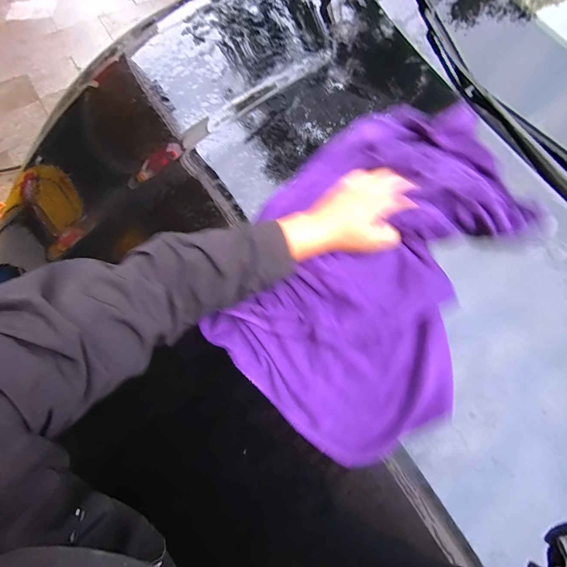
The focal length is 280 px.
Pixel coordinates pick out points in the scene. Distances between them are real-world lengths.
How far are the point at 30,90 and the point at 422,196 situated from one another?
106.61 inches

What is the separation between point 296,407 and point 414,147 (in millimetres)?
432

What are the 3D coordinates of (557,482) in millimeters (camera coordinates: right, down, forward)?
(353, 256, 361)

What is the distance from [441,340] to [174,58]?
2.490 ft

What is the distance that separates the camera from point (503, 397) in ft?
1.23

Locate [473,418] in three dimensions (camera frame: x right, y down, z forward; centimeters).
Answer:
(25.1, 17.9, 37.1)

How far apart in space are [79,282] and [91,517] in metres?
0.21

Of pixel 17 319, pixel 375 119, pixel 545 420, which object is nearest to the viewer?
pixel 17 319

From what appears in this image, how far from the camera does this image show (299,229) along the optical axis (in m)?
0.40

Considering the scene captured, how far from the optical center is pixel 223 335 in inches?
17.05

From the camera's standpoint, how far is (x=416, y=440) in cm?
36.9

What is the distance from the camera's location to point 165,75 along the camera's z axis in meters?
0.61

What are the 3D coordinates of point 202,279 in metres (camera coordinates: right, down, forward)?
(-0.097, -0.005, 0.337)

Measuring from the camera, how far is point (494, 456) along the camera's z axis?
36.3 cm

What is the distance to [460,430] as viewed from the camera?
37.0 centimetres

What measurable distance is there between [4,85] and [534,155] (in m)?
2.94

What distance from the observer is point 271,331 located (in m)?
0.42

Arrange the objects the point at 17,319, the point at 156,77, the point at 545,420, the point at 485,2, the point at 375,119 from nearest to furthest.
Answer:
the point at 17,319, the point at 545,420, the point at 375,119, the point at 156,77, the point at 485,2

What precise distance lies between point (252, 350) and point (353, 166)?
32.6cm

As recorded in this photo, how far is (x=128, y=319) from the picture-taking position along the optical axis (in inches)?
10.50

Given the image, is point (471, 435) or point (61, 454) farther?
point (471, 435)

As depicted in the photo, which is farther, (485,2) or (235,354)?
(485,2)
